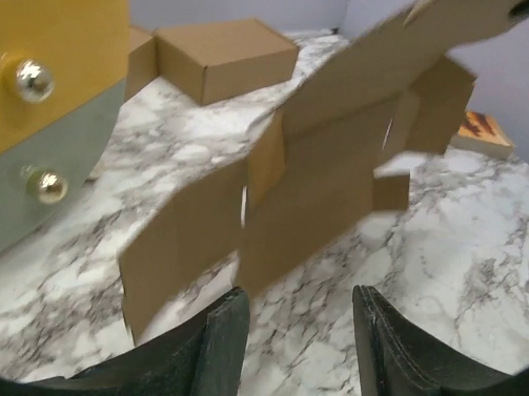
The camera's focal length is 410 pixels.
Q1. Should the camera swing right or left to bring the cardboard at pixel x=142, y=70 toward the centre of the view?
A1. left

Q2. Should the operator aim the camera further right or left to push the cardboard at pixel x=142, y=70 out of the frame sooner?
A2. right

